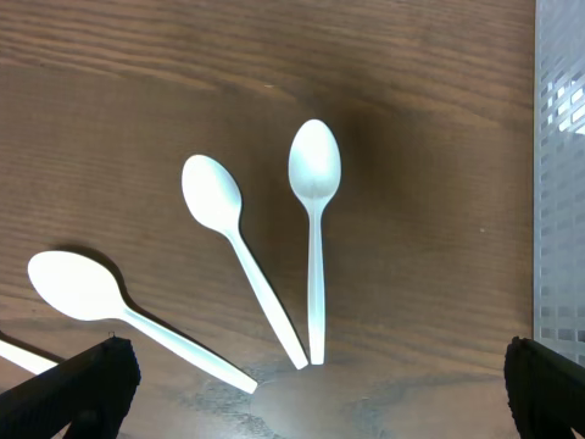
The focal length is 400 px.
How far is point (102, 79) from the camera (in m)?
0.303
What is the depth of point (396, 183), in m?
0.292
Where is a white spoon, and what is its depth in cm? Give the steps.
Pixel: (315, 156)
Endpoints: (315, 120), (315, 364)
Span in pixels = 364 - 120 = 244 px
Actual span: about 17.0 cm
Distance = focal length * actual span / span in pixels = 400 * 17.0 / 244 = 27.9 cm
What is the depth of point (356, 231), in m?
0.283
